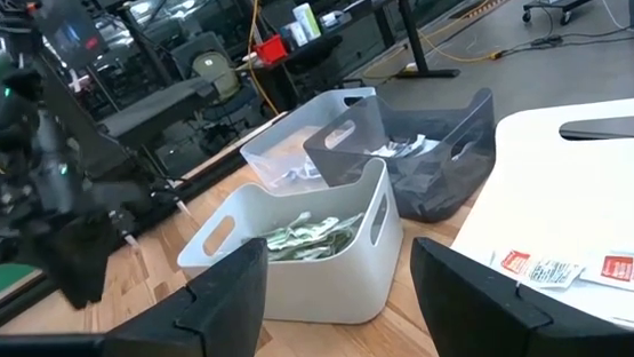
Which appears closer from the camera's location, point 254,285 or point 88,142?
point 254,285

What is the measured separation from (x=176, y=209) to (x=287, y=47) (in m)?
2.183

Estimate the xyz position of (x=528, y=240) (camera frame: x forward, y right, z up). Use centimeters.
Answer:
(30.3, 17.2, -5.1)

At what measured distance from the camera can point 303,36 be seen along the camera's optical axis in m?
2.610

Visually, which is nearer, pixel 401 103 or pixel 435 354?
pixel 435 354

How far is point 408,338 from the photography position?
0.281m

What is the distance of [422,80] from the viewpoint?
11.572 feet

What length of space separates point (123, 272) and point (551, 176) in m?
0.595

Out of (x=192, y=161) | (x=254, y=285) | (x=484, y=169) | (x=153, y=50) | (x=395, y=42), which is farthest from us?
(x=395, y=42)

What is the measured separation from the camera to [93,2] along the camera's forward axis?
124.6 cm

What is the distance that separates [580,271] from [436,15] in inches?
213.82

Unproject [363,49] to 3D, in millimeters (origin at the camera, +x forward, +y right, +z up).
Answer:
(4971, 619, 1703)

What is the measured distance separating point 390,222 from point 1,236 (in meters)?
0.352

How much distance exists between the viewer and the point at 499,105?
2.468 metres

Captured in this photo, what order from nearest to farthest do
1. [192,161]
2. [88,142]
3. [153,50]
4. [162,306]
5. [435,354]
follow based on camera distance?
[162,306], [435,354], [88,142], [153,50], [192,161]

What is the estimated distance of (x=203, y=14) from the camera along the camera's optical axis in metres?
3.811

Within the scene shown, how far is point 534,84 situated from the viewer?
99.14 inches

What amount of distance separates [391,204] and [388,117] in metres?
0.220

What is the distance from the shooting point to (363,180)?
0.377 metres

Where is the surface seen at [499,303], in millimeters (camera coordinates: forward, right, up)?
(66, 33, -22)

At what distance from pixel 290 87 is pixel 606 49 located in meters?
2.244

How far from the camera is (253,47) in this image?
275.1 centimetres

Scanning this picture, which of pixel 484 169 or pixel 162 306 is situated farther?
pixel 484 169
